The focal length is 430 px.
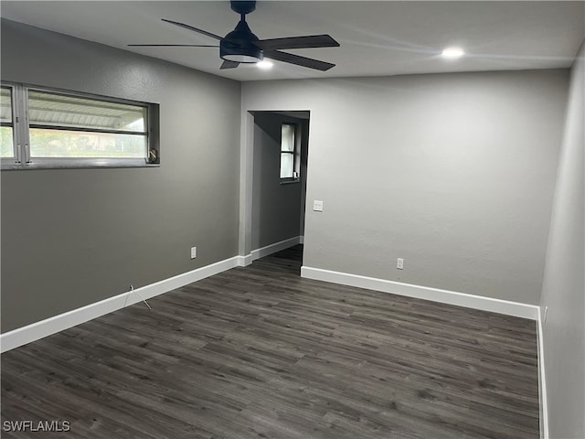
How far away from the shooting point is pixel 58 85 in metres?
3.44

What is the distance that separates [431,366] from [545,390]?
30.0 inches

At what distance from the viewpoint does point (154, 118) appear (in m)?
4.45

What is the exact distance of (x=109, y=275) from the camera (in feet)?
13.3

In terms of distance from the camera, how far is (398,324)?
161 inches

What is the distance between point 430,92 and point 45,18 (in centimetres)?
353

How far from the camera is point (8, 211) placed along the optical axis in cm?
318

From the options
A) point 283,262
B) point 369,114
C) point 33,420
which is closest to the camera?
point 33,420

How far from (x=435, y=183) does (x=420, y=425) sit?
274cm

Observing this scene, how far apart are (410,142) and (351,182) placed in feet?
2.68

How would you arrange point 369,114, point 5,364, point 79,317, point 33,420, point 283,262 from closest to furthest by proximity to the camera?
point 33,420 < point 5,364 < point 79,317 < point 369,114 < point 283,262

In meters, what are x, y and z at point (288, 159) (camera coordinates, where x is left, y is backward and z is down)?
(0.07, -7.11, -0.99)

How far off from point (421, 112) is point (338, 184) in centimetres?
124

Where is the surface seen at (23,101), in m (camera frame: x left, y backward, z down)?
(2.04, -3.26, -0.90)

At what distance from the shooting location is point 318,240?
538 cm

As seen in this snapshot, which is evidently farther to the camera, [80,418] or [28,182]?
[28,182]

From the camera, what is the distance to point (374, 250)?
5051 mm

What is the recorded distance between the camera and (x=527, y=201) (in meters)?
4.24

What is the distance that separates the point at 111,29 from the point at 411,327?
3.56 meters

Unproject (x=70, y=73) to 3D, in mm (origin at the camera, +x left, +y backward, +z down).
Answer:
(1814, -3523, -1193)

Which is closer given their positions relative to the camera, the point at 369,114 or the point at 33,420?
the point at 33,420

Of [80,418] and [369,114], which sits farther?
[369,114]

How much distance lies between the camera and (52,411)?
2557mm
